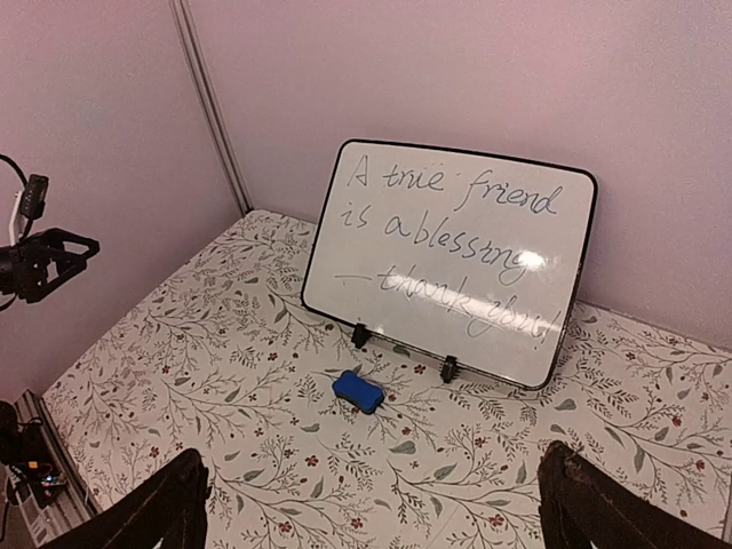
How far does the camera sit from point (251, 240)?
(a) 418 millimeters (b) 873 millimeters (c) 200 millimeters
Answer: (b)
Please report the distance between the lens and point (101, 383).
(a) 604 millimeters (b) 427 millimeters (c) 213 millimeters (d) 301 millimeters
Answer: (a)
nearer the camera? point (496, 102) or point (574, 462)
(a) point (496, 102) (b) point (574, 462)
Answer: (b)
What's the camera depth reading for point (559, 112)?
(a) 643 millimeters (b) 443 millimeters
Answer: (b)
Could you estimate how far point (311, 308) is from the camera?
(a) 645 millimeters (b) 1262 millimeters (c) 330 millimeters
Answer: (a)
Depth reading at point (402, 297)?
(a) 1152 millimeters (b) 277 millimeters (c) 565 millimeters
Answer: (c)
